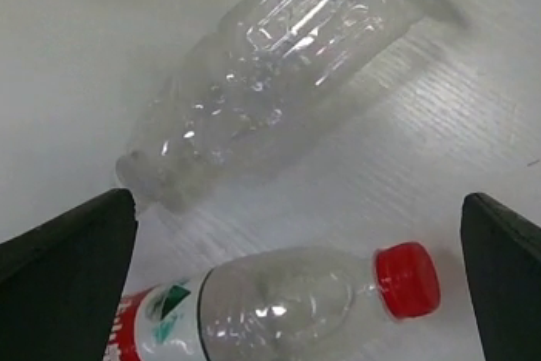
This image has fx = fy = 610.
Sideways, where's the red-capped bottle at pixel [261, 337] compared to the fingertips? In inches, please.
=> 0.8 inches left
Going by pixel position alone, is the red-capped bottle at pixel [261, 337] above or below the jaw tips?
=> below
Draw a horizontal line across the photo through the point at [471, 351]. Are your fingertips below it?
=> no
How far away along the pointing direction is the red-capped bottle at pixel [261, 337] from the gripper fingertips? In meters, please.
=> 0.023 meters
